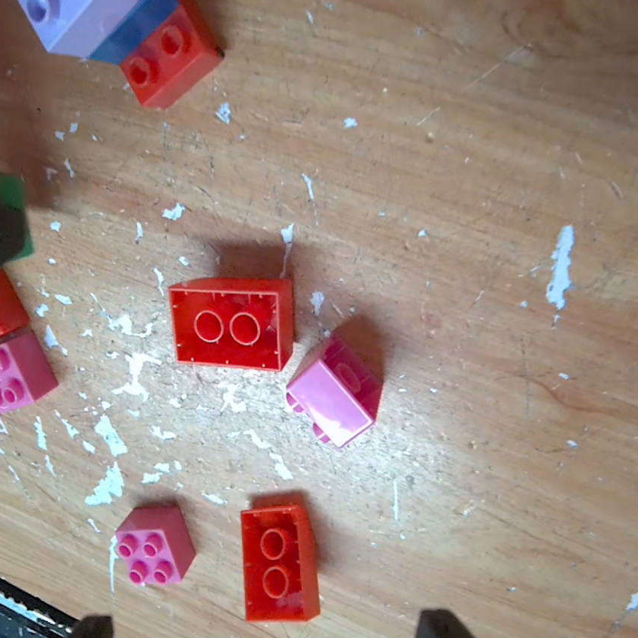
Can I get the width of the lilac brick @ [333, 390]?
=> 0.03 m
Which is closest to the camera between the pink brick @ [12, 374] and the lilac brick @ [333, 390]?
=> The lilac brick
